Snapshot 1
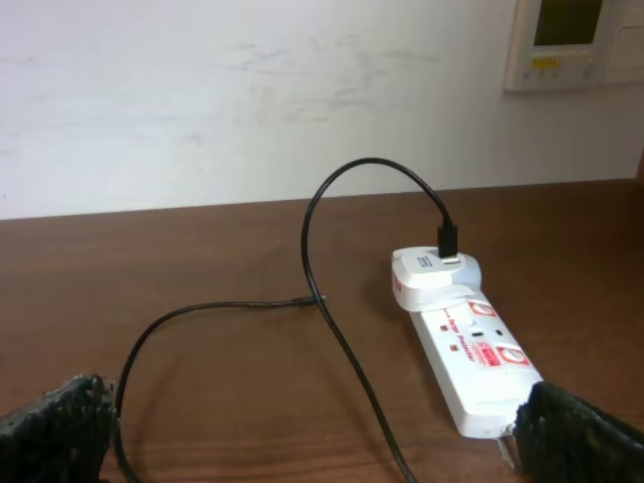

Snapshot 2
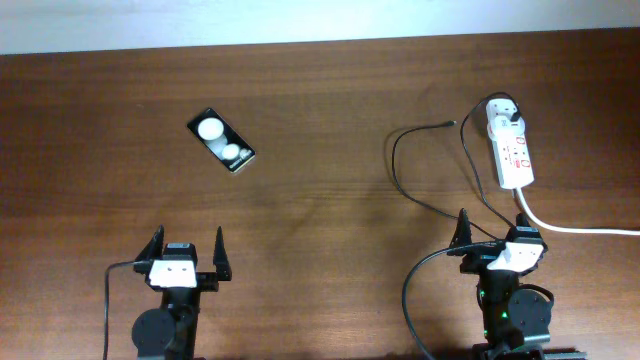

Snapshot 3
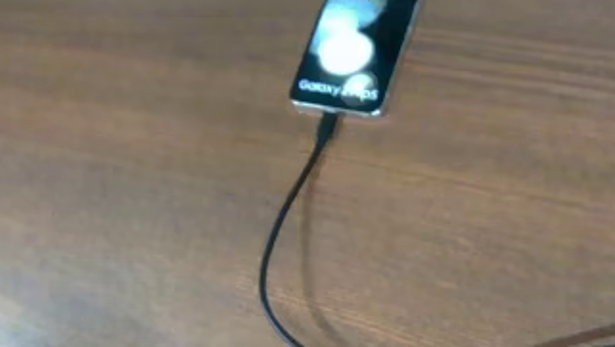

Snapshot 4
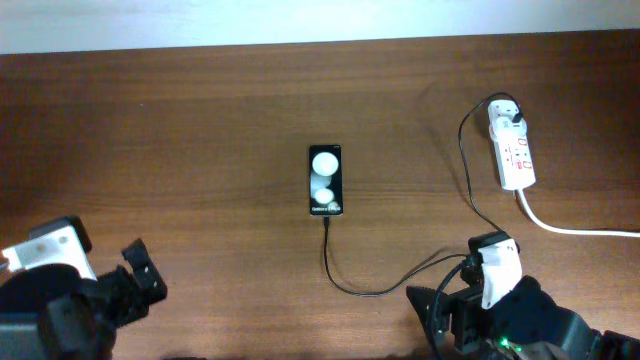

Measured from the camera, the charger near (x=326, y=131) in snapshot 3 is 43.8 cm away.
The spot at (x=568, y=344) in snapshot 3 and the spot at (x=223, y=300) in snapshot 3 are 21.4 cm apart.
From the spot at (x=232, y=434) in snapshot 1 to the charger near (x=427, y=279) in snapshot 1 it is 18.6 cm.
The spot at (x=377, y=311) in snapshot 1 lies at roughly 40.1 cm from the camera.
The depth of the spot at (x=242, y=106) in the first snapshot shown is 56.5 cm.
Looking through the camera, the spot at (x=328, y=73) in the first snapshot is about 55.8 cm away.
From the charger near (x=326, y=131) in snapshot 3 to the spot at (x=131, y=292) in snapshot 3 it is 18.1 cm.
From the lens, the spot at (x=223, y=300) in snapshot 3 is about 41.3 cm away.
